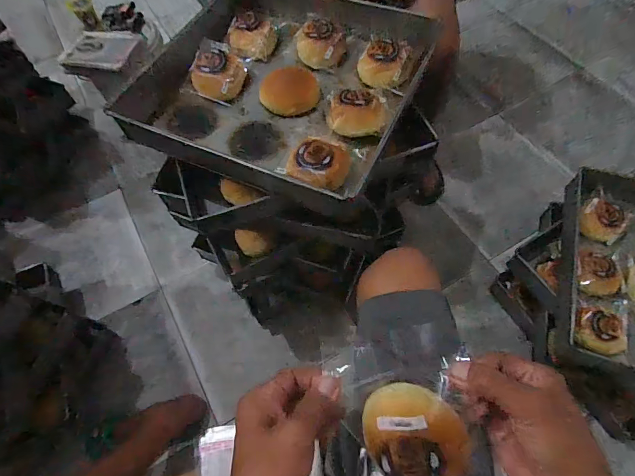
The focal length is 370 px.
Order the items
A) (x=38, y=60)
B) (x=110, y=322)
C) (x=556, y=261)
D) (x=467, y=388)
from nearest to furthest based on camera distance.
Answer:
(x=467, y=388), (x=556, y=261), (x=110, y=322), (x=38, y=60)

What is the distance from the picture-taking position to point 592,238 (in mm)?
754

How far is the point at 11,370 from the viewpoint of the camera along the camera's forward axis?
0.667 metres

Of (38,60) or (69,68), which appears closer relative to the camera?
(69,68)

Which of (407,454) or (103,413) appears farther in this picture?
(103,413)

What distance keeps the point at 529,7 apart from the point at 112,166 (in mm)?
1892

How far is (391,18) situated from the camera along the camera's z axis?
77.0 centimetres

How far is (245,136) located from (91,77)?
0.682 m

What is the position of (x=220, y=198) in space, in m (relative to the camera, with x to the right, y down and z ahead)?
(-0.162, -0.066, 0.619)

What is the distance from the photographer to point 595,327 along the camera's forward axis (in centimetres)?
67.0

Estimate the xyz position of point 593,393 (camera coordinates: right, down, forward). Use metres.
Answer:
(0.579, 0.327, 0.767)

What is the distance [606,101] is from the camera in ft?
3.901

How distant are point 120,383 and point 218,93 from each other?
71.1 cm

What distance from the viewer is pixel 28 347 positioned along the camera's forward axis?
70.0cm

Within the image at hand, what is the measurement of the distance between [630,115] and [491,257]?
874 millimetres

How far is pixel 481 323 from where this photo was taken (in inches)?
37.50

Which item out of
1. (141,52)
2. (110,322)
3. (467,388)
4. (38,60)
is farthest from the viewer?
(38,60)

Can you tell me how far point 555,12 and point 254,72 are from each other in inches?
62.67

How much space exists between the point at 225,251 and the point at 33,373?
0.435m

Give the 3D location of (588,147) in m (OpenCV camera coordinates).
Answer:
(0.854, -0.285, 1.172)

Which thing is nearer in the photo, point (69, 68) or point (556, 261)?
point (556, 261)

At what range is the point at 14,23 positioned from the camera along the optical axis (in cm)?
139.9

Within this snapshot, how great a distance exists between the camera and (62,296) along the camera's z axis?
94.0 cm
